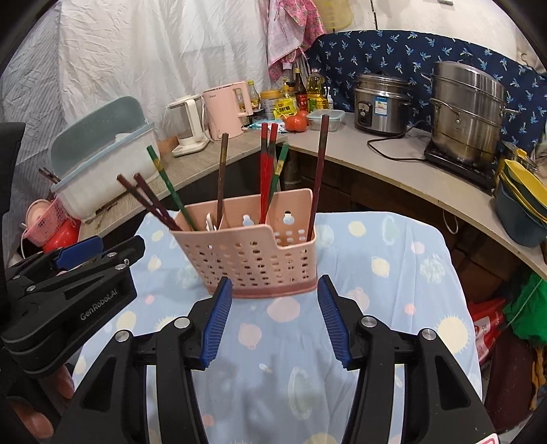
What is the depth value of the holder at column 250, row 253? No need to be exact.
In camera coordinates, the holder at column 250, row 253 has a depth of 259 millimeters.

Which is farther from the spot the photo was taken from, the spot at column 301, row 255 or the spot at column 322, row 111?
Of the two, the spot at column 301, row 255 and the spot at column 322, row 111, the farther is the spot at column 322, row 111.

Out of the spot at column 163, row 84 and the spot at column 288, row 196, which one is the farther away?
Comparing the spot at column 163, row 84 with the spot at column 288, row 196, the object at greater depth is the spot at column 163, row 84.

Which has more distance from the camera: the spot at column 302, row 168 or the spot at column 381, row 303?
Ranking the spot at column 381, row 303 and the spot at column 302, row 168 by depth, the farther comes out as the spot at column 302, row 168.

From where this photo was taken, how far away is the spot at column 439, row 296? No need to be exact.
In camera coordinates, the spot at column 439, row 296 has a depth of 250 millimeters.

